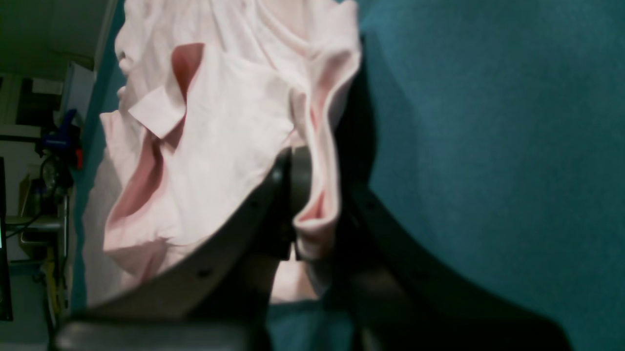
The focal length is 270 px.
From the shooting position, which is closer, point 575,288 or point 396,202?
point 575,288

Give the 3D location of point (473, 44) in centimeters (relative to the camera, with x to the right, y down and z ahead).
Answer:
(5.2, -4.3, 8.6)

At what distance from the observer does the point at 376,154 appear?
0.353 feet

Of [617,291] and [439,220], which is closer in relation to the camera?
[617,291]

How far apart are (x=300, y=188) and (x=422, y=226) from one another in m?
0.045

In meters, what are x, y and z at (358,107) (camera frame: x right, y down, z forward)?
(0.019, -0.028, 0.109)

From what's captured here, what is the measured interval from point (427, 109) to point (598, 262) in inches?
2.43

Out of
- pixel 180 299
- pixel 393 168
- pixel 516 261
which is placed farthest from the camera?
pixel 393 168

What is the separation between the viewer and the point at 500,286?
7.7 cm

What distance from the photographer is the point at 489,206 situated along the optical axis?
8.0 cm

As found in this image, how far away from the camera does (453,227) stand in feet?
0.285

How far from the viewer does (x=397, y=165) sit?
0.102 meters

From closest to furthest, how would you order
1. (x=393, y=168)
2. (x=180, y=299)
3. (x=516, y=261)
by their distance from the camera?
(x=180, y=299)
(x=516, y=261)
(x=393, y=168)

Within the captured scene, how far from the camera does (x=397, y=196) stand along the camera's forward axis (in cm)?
10.1

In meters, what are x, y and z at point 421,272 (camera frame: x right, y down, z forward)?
(0.023, 0.021, 0.058)

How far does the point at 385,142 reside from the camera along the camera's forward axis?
105 millimetres

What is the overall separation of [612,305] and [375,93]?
0.092 m

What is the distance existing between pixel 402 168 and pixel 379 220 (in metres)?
0.032

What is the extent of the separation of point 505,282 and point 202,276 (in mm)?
82

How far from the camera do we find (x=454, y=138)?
0.290 feet

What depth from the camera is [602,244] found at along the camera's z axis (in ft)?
0.212

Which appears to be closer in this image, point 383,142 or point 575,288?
point 575,288
